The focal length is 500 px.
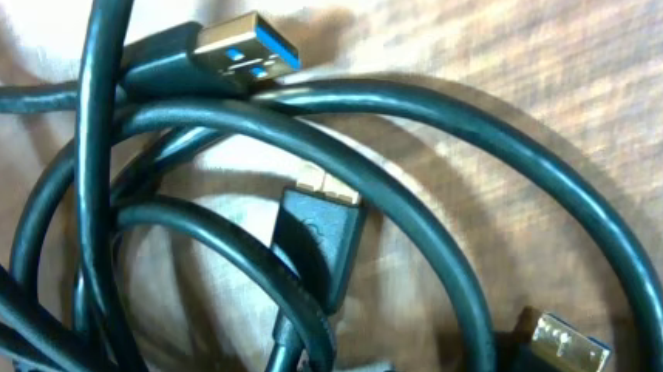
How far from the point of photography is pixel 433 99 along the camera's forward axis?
8.0 centimetres

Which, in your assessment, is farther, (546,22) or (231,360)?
(231,360)

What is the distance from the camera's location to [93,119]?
8.7 centimetres

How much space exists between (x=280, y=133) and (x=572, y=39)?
0.048 m

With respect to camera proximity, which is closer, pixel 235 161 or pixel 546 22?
pixel 546 22

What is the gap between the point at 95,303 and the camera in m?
0.102

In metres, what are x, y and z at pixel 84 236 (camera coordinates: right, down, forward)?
(-0.046, 0.010, 0.096)

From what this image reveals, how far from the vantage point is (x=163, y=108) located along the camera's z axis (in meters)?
0.088

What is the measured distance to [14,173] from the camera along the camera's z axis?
0.123 meters

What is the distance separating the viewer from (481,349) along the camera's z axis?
8.2cm

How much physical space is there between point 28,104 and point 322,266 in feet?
0.236

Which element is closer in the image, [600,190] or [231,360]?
[600,190]

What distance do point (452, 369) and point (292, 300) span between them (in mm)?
35

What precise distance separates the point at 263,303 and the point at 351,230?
0.102 feet

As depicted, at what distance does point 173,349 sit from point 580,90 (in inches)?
3.97

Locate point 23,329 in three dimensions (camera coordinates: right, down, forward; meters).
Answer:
(-0.056, 0.027, 0.093)

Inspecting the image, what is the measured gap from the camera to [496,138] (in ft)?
0.255

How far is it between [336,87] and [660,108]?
0.051 meters

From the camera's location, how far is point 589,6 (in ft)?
0.247

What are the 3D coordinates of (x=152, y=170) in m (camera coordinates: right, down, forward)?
(-0.035, -0.003, 0.101)

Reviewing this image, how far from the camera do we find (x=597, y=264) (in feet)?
0.267
